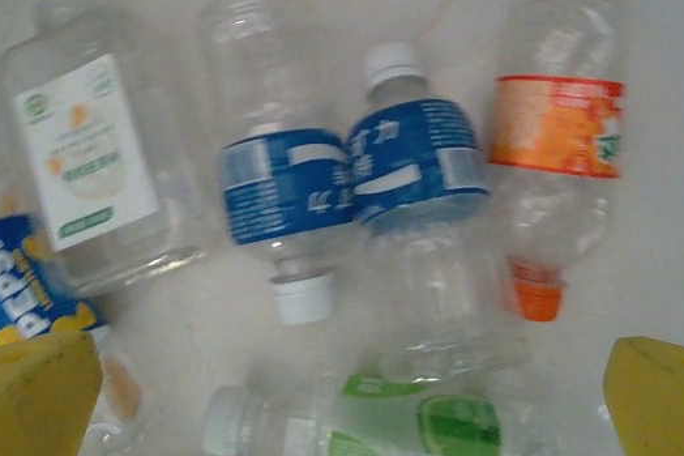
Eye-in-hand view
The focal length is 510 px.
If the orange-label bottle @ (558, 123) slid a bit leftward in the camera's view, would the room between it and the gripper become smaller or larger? smaller
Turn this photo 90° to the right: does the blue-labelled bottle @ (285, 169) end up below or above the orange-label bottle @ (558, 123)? above
